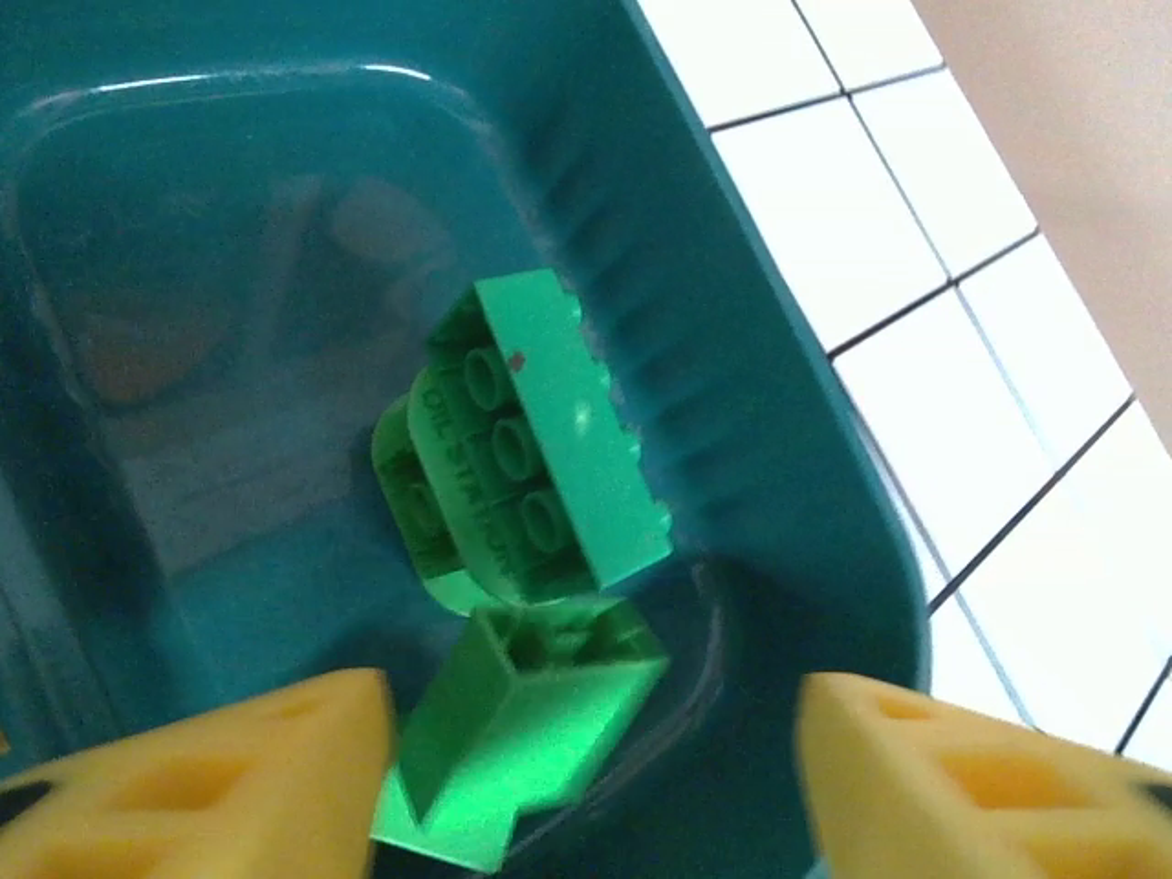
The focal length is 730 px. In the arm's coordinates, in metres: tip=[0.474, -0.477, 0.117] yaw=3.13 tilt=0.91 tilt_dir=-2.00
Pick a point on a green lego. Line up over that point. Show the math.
Green lego: pixel (522, 733)
Where the gripper would land: (512, 706)
Gap right in the image: about 0.004 m
Gap up in the image: about -0.004 m
Image right, in the arm's axes = (cos(yaw), sin(yaw)) = (cos(3.13), sin(3.13)) = (-1.000, 0.012)
Image up, in the arm's axes = (-sin(yaw), cos(yaw)) = (-0.012, -1.000)
Move = gap right * image right + gap up * image up = 0.004 * (-1.000, 0.012) + (-0.004) * (-0.012, -1.000) = (-0.004, 0.004) m
New position = tip + move = (0.474, -0.477) + (-0.004, 0.004) = (0.470, -0.473) m
Distance to move = sqrt((-0.004)^2 + 0.004^2) = 0.006 m
Lined up to begin with (within 0.02 m)? 0.006 < 0.02, so yes
